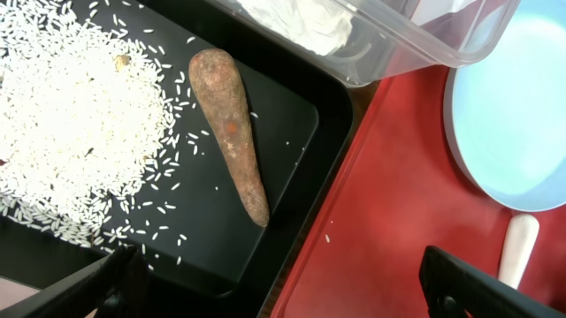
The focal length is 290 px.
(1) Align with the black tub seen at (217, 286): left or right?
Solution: Left, as far as I can tell.
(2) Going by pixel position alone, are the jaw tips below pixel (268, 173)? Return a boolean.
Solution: True.
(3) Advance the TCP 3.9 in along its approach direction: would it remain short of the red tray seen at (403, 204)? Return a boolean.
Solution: True
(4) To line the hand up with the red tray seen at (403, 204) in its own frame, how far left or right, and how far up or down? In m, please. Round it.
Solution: It's 0.10 m to the right and 0.07 m down in the gripper's frame.
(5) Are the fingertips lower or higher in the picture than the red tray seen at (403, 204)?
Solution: The fingertips are lower in the picture.
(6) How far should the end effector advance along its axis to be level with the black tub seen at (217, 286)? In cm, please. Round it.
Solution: That'd be 8 cm.
